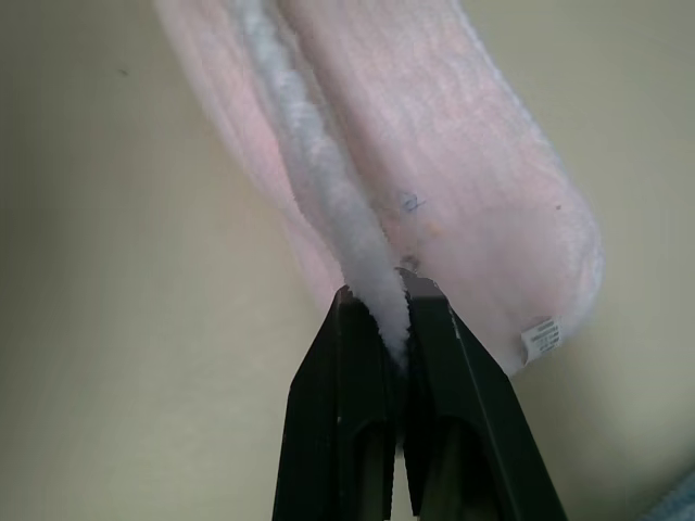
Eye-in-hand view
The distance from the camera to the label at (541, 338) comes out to 0.176 meters.
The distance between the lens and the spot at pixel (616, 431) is 0.173 meters.
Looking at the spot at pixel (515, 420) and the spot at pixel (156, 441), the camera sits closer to the spot at pixel (515, 420).
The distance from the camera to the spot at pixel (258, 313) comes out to 0.167 meters.
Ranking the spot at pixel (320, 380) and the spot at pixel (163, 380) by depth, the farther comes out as the spot at pixel (163, 380).
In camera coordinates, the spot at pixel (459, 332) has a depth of 0.067 meters.
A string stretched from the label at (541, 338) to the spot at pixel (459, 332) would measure 0.128 meters.
